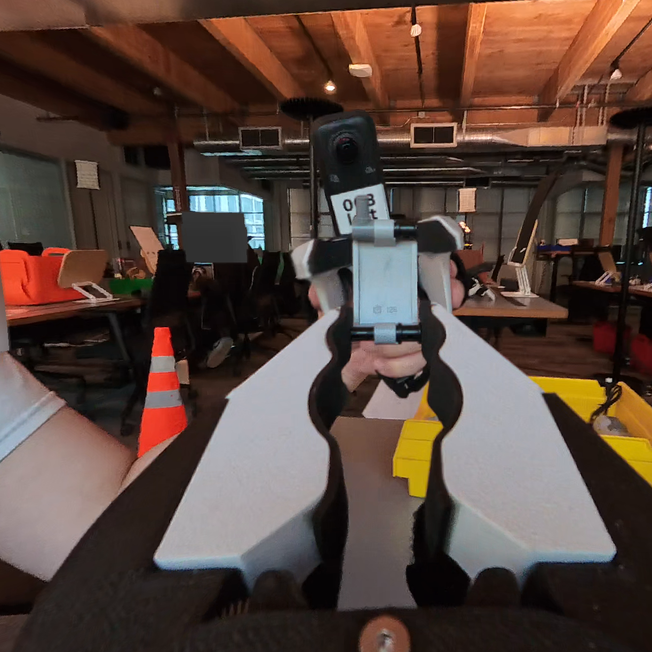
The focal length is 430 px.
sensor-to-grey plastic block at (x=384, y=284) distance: 0.15 m
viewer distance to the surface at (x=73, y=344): 2.83 m
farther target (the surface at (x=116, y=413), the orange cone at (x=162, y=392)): the surface at (x=116, y=413)
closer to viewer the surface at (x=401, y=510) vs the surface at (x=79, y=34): the surface at (x=401, y=510)
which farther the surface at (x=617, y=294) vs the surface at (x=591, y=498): the surface at (x=617, y=294)
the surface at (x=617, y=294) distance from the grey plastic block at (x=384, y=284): 4.70 m
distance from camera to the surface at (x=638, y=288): 3.02 m
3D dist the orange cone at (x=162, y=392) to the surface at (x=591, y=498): 1.67 m
